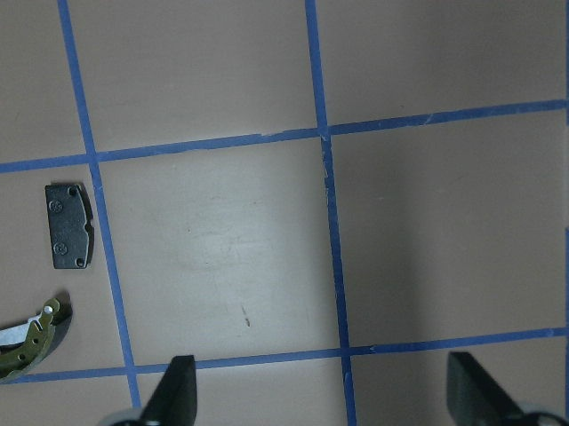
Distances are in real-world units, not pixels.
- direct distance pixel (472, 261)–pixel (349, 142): 17.9 centimetres.
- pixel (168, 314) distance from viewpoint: 45.1 centimetres.
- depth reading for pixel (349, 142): 41.5 centimetres.
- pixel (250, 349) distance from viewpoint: 45.5 centimetres.
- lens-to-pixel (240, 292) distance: 44.5 centimetres.
